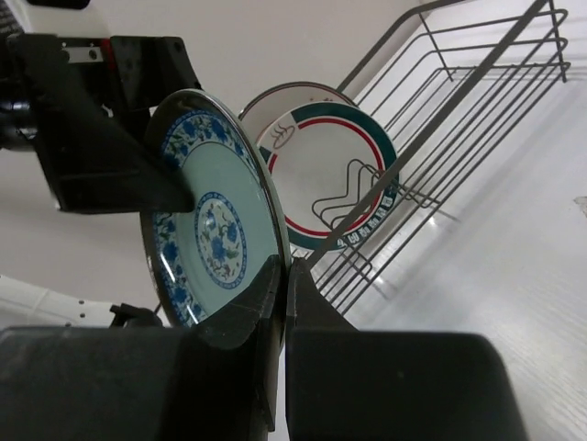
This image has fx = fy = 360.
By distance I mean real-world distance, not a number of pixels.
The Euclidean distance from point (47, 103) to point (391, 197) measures 348 mm.
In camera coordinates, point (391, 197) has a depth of 436 mm.
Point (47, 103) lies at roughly 194 mm from the camera.
